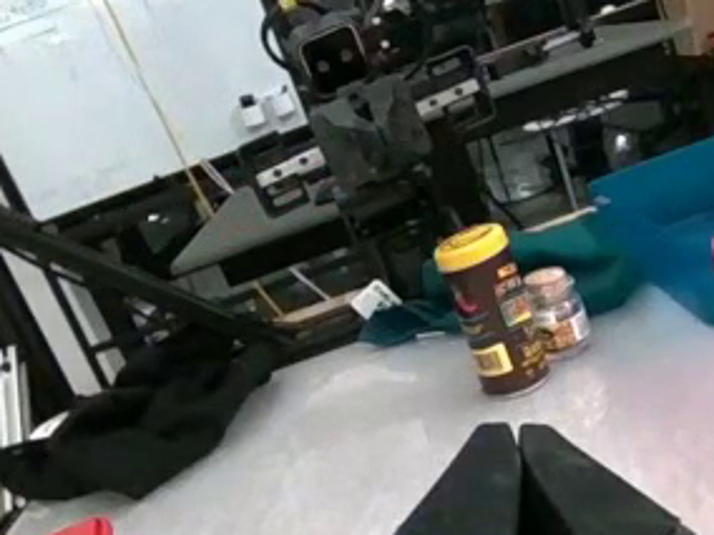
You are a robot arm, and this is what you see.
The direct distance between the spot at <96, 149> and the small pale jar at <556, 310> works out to 288 cm.
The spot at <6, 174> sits 319 cm from the camera.
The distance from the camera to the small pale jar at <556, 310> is 57 cm.
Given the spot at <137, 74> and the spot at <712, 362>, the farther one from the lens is the spot at <137, 74>.
